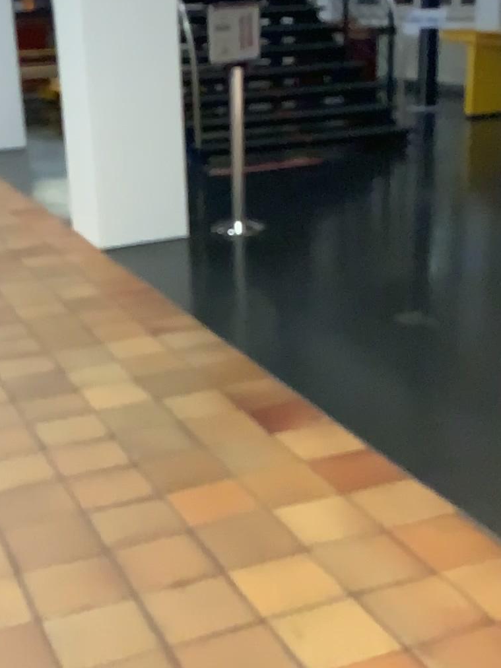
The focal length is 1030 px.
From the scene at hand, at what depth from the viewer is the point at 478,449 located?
344cm

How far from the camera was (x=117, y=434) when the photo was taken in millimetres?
3623

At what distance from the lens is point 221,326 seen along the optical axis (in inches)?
187

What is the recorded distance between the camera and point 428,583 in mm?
2678

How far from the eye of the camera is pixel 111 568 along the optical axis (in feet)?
9.14

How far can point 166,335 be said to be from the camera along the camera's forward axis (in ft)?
15.1

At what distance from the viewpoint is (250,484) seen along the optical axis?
3244 mm

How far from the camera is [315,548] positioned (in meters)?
2.86

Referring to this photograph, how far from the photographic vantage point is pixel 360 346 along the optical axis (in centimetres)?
441
